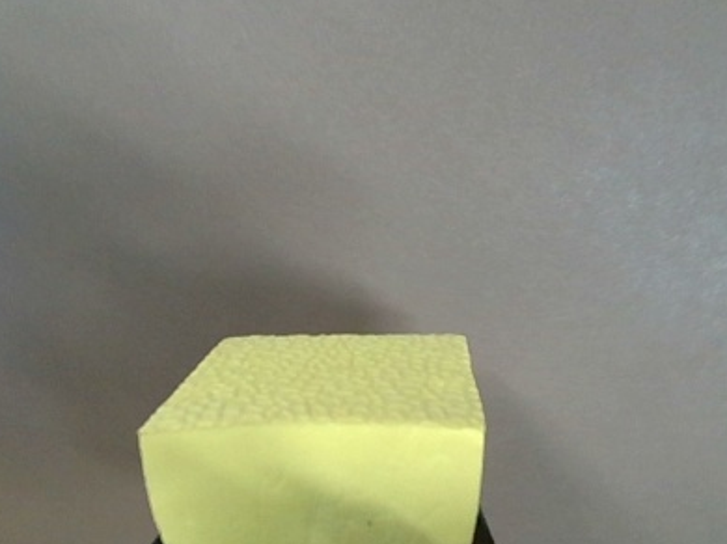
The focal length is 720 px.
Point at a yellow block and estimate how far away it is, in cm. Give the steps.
Position in the image: (314, 462)
Edges: (155, 519), (476, 519)
Apparent size = 476 - 155 = 321 px
True size: about 5.3 cm
Distance = focal length * true size / apparent size = 720 * 5.3 / 321 = 11.9 cm
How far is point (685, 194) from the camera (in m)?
0.21
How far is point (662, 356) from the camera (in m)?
0.21
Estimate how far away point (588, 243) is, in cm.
21.4
